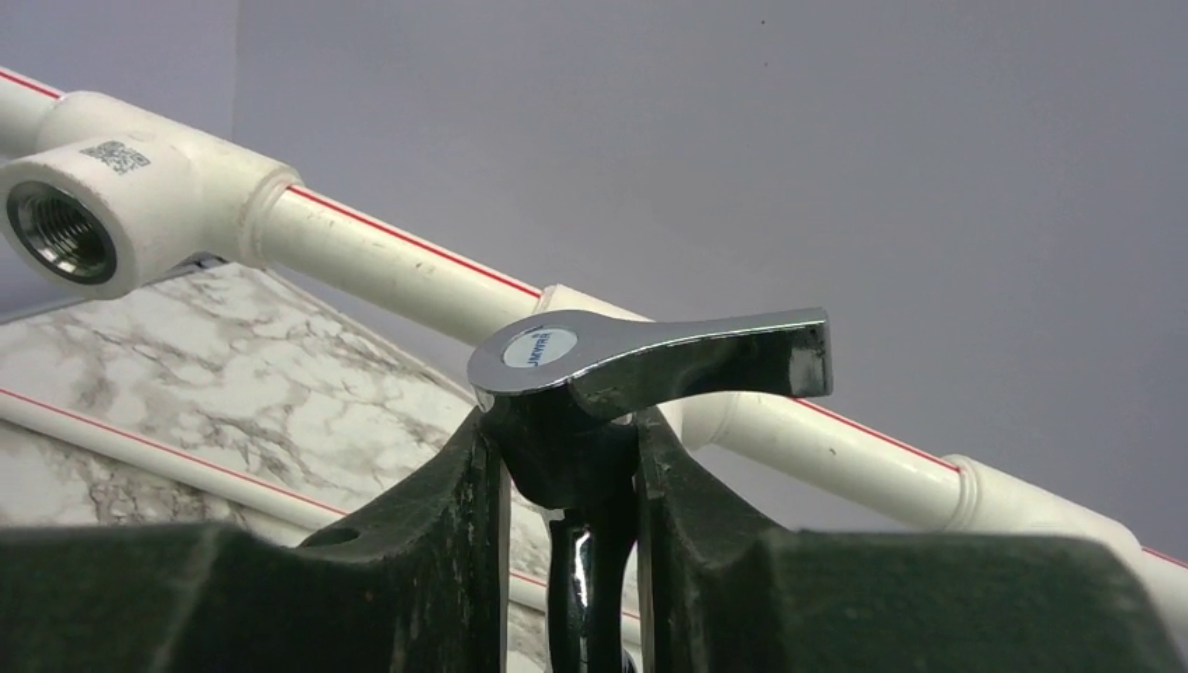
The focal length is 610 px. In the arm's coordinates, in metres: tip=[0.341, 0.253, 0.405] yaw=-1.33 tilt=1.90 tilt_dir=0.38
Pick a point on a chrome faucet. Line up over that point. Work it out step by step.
Chrome faucet: pixel (645, 358)
Where the gripper would land: below the picture
Error right in the picture ~ 0.001 m
Error up in the picture ~ -0.031 m (measured in the arm's xy plane; from this camera angle, the point appears above the landing spot)
Picture right, in the arm's axes = (cos(yaw), sin(yaw)) = (cos(-1.33), sin(-1.33)) = (0.238, -0.971)
Picture up, in the arm's axes = (-sin(yaw), cos(yaw)) = (0.971, 0.238)
Move = error right * picture right + error up * picture up = 0.001 * (0.238, -0.971) + (-0.031) * (0.971, 0.238) = (-0.030, -0.008) m
Goal = tip + move = (0.341, 0.253) + (-0.030, -0.008) = (0.311, 0.245) m
Distance to move = sqrt((-0.030)**2 + (-0.008)**2) = 0.031 m
Lined up to begin with (within 0.02 m)? 0.031 >= 0.02, so no
